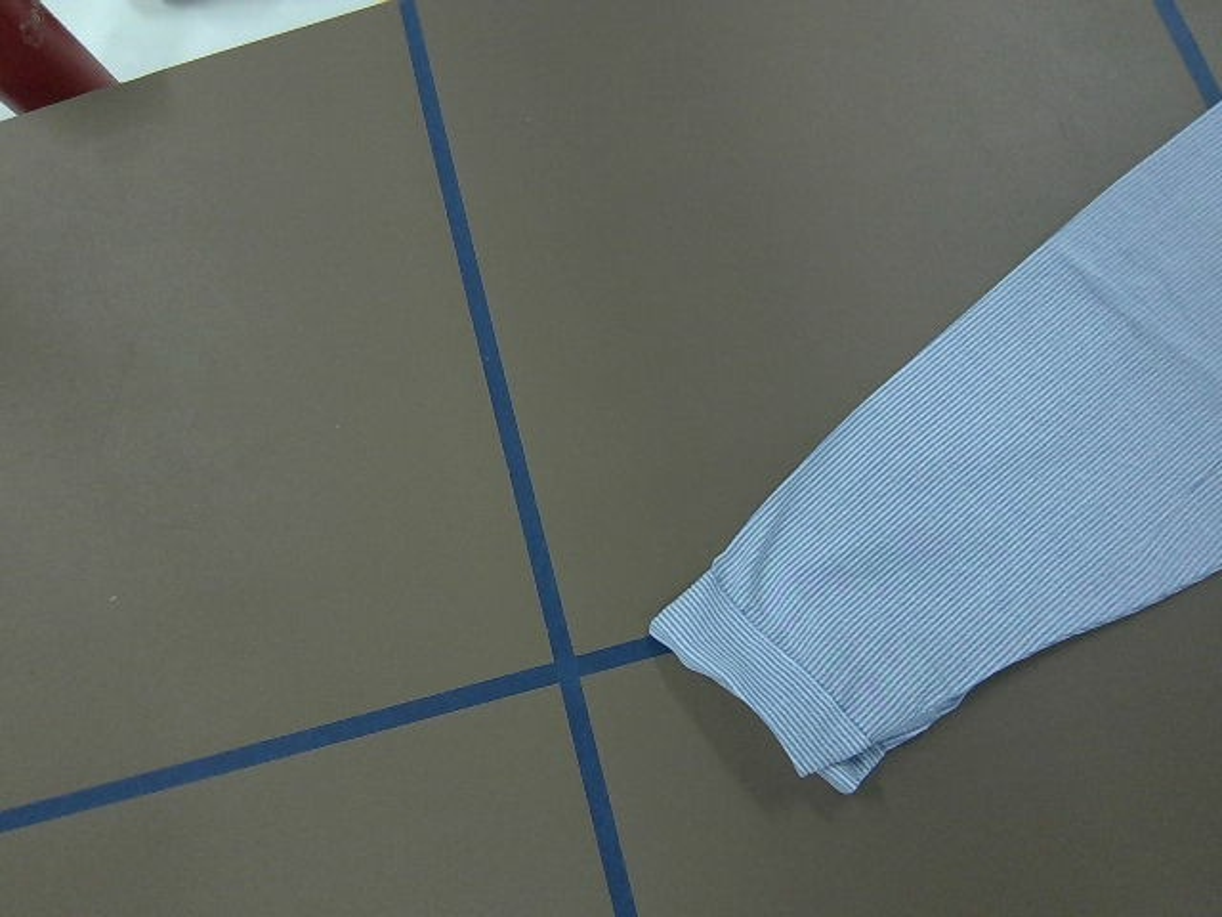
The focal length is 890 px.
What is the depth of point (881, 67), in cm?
48.3
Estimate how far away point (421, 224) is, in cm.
48.7
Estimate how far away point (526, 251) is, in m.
0.478
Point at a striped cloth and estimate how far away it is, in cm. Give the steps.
Position in the image: (1020, 491)
Edges: (920, 352), (1144, 606)
Size in the image = sqrt((1144 - 920)^2 + (606 - 352)^2) = 339 px
Real size ≈ 15.5 cm
Depth = focal length * real size / size in the image = 890 * 15.5 / 339 = 40.7 cm
